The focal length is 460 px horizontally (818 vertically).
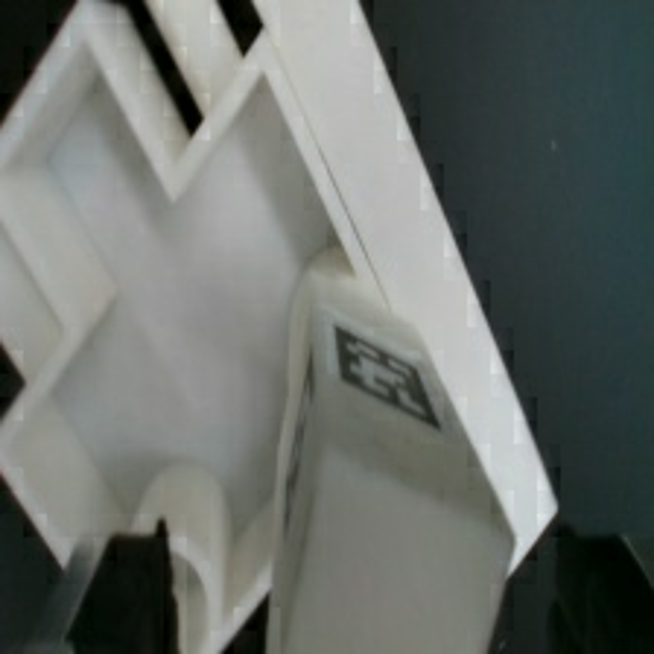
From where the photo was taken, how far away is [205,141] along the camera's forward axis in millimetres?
123

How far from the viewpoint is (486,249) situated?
160 mm

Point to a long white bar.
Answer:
(375, 468)

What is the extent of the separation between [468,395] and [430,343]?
15 millimetres

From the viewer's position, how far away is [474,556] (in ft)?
0.250

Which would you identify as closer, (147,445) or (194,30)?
(194,30)

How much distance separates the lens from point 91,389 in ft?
0.511

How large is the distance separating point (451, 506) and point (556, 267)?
110mm

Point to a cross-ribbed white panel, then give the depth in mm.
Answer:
(176,293), 153 mm

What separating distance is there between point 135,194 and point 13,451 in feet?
0.180

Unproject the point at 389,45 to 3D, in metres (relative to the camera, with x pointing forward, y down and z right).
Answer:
(0.147, -0.049, 0.018)

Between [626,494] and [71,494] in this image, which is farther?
[626,494]

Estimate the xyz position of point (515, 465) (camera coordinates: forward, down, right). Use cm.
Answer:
(14.1, 2.5, 5.6)

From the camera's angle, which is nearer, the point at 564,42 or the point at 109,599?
the point at 109,599

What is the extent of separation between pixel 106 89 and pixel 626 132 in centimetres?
17.0

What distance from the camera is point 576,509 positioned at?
18.0 centimetres

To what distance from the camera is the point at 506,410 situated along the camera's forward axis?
0.454 feet

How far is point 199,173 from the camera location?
0.482 ft

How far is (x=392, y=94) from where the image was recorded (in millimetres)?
120
